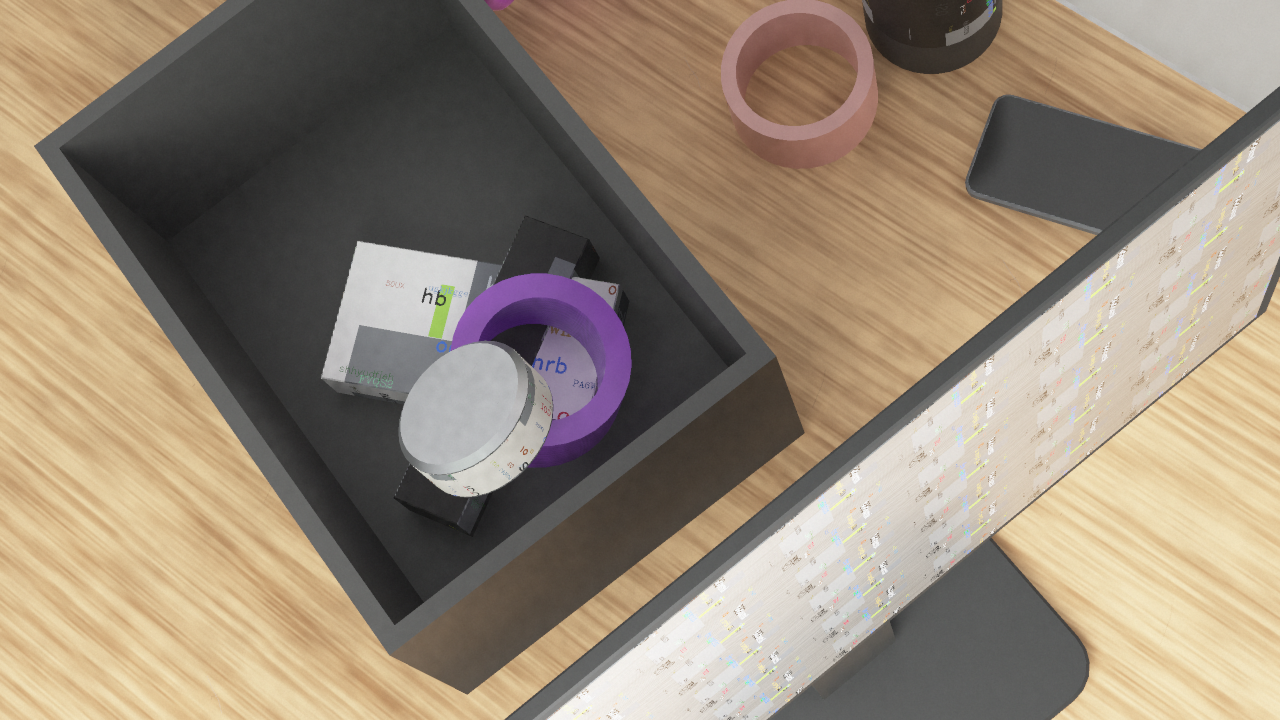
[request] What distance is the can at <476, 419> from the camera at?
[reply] 1.14 metres
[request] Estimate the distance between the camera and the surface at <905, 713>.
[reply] 1.21 metres
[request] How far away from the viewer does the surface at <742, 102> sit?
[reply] 1.29 metres
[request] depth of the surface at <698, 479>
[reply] 1.21 metres
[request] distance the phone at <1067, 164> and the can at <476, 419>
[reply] 0.41 metres
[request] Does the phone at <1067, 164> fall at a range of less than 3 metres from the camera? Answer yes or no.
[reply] yes
